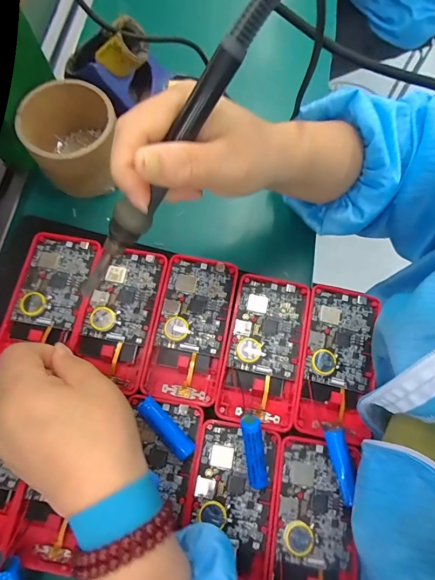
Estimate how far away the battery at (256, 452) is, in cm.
24.9
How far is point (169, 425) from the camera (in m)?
0.258
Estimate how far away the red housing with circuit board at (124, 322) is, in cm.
29.9
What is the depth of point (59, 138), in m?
0.296
